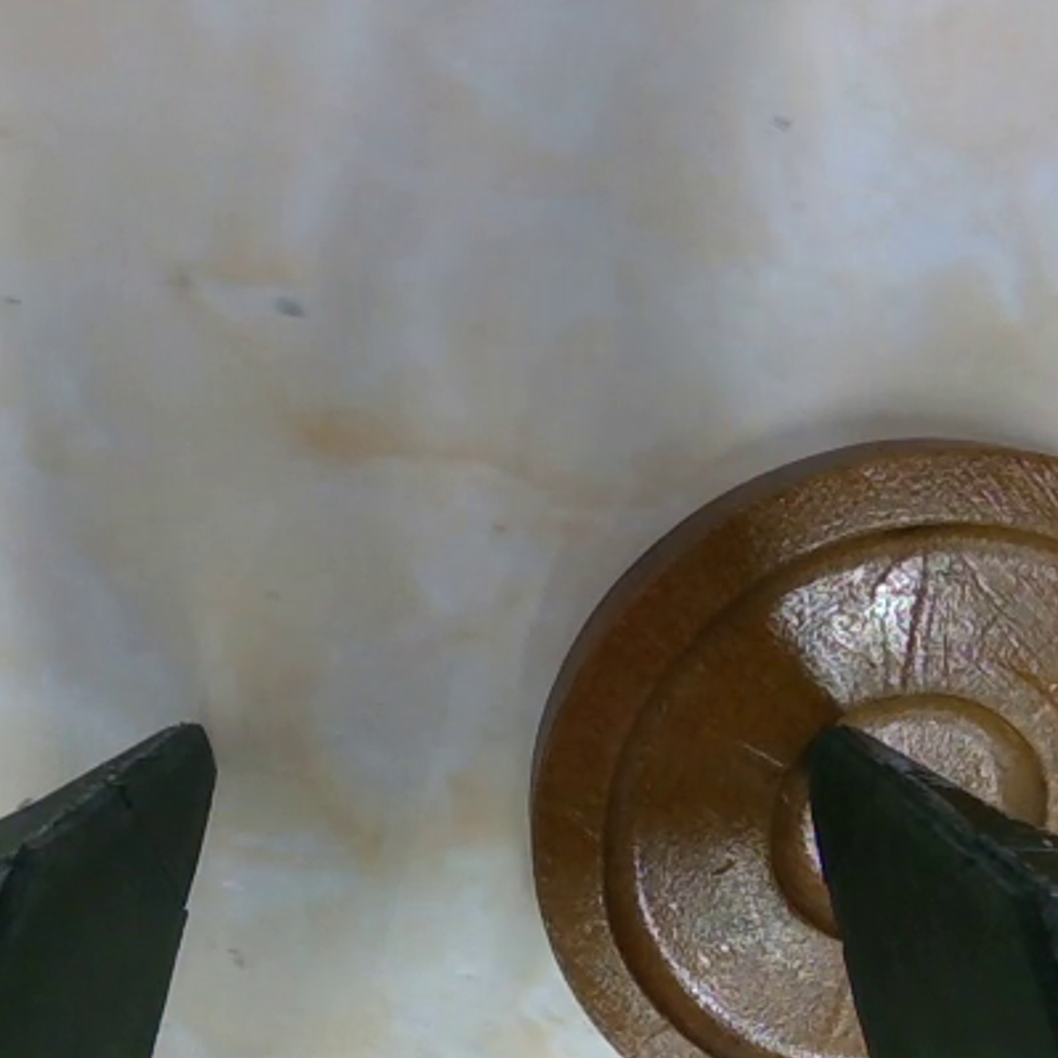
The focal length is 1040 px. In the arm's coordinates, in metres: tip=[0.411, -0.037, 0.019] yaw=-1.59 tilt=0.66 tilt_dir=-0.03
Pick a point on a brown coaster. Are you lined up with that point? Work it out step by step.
Brown coaster: at (998, 608)
Where the gripper would land if lowered straight down: (508, 747)
Gap right in the image ≈ 0.066 m
Gap up in the image ≈ 0.022 m
Image right, in the arm's axes = (cos(yaw), sin(yaw)) = (cos(-1.59), sin(-1.59)) = (-0.019, -1.000)
Image up, in the arm's axes = (-sin(yaw), cos(yaw)) = (1.000, -0.019)
Move = gap right * image right + gap up * image up = 0.066 * (-0.019, -1.000) + 0.022 * (1.000, -0.019) = (0.021, -0.066) m
Target = tip + move = (0.411, -0.037) + (0.021, -0.066) = (0.432, -0.103) m
Length of the move = sqrt(0.021^2 + (-0.066)^2) = 0.069 m
Lined up (within 0.02 m)? 0.069 >= 0.02, so no
